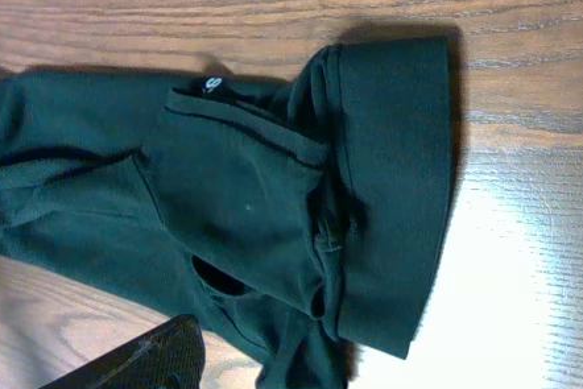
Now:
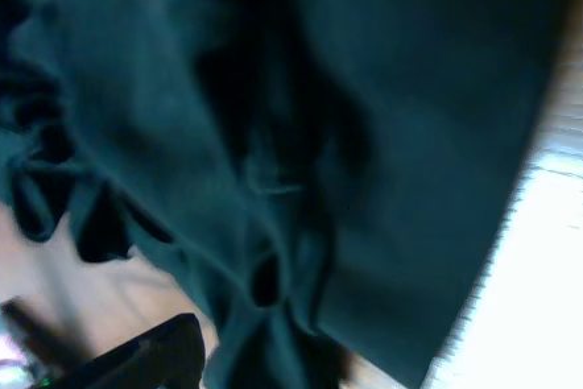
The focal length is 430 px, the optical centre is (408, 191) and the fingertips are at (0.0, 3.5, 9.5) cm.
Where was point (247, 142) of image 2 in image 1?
[318, 226]
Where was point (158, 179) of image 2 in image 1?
[241, 256]
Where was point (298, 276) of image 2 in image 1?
[334, 297]
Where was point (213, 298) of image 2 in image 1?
[264, 329]
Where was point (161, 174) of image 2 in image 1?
[243, 253]
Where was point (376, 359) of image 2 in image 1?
[376, 343]
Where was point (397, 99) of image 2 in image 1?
[383, 200]
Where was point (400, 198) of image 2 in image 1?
[386, 248]
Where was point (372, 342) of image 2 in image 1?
[373, 333]
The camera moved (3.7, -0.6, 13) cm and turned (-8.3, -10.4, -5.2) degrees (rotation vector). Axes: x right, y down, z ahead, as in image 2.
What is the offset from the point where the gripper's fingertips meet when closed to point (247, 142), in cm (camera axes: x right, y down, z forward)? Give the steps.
In image 1: (318, 226)
Lens distortion: small
With the camera's turn undone = (318, 226) rotated by (8.3, 10.4, 5.2) degrees = (397, 159)
Shift in x = 397 - 247 = 150 px
Pixels from centre = 397 - 408 = -11 px
Depth = (focal length * move right - pixels from centre * move ahead) / shift = (430 * 3.7 - (-11) * 13) / 150 = (1591 - (-143)) / 150 = 1734 / 150 = 11.6 cm
Right of the camera = (x - centre x) * depth / focal length = (247 - 408) * 11.6 / 430 = -4.3 cm
Down from the camera = (y - centre y) * depth / focal length = (142 - 191) * 11.6 / 430 = -1.3 cm
From the fingertips = (right, down, depth) - fingertips = (-4.3, -1.3, 11.6) - (0.0, 3.5, 9.5) = (-4.3, -4.8, 2.1) cm
Between the fingers? no
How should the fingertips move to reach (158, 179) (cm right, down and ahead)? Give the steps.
In image 1: (241, 256)
Lens distortion: small
With the camera's turn undone = (241, 256) rotated by (8.3, 10.4, 5.2) degrees = (325, 180)
Shift in x = 325 - 158 = 167 px
Pixels from centre = 325 - 408 = -83 px
Depth = (focal length * move right - pixels from centre * move ahead) / shift = (430 * 3.7 - (-83) * 13) / 167 = (1591 - (-1079)) / 167 = 2670 / 167 = 16.0 cm
Right of the camera = (x - centre x) * depth / focal length = (158 - 408) * 16.0 / 430 = -9.3 cm
Down from the camera = (y - centre y) * depth / focal length = (179 - 191) * 16.0 / 430 = -0.4 cm
From the fingertips = (right, down, depth) - fingertips = (-9.3, -0.4, 16.0) - (0.0, 3.5, 9.5) = (-9.3, -3.9, 6.5) cm
Between the fingers? no
